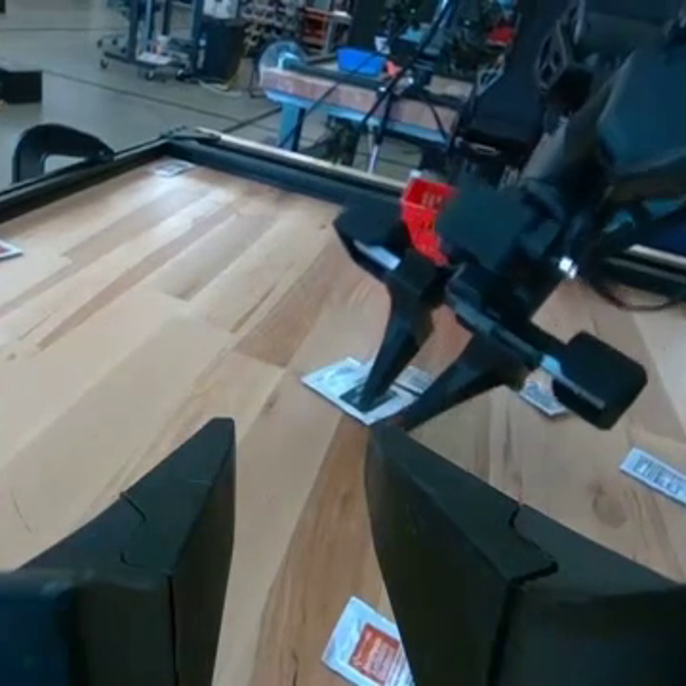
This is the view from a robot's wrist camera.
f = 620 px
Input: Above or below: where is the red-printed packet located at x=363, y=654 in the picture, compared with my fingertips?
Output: below
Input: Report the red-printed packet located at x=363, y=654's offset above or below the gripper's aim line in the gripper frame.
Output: down 5.4 inches
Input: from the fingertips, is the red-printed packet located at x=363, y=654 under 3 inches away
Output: no
